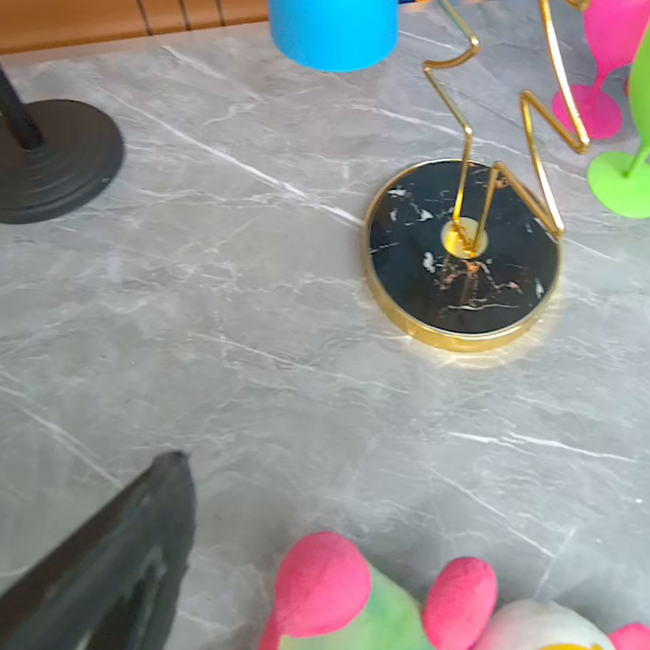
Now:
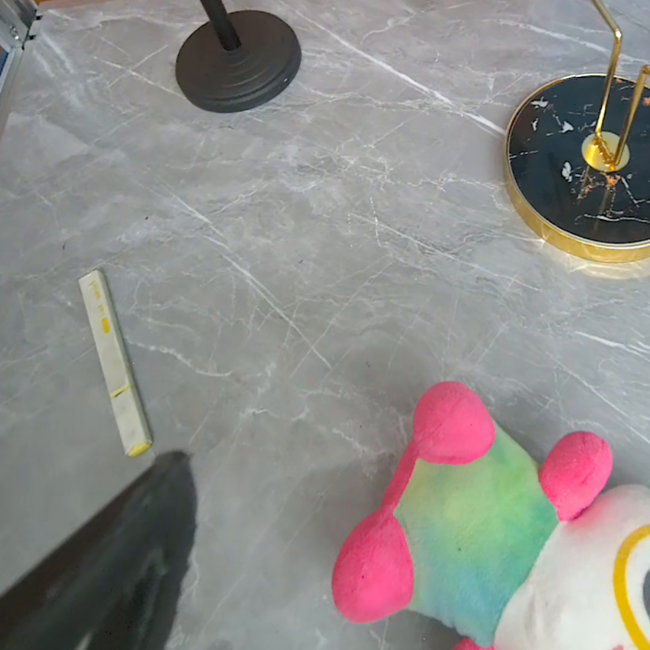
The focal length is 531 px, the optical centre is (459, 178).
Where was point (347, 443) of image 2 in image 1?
[194, 625]
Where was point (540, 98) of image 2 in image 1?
[397, 187]
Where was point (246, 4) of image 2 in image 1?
[52, 91]
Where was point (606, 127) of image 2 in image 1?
[464, 212]
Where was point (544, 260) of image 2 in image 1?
[412, 358]
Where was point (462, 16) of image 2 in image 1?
[311, 102]
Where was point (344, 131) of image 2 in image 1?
[180, 236]
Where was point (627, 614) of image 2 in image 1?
out of view
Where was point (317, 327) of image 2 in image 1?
hidden
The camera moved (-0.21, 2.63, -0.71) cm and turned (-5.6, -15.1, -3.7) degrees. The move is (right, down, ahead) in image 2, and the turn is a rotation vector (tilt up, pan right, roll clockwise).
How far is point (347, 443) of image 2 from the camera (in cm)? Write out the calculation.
Same point in image 1: (194, 625)
Lens distortion: small, but non-square pixels can throw off triangulation
Depth: about 32.4 cm
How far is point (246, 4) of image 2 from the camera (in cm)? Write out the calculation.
Same point in image 1: (52, 91)
Lens distortion: small, but non-square pixels can throw off triangulation
Depth: about 54.7 cm
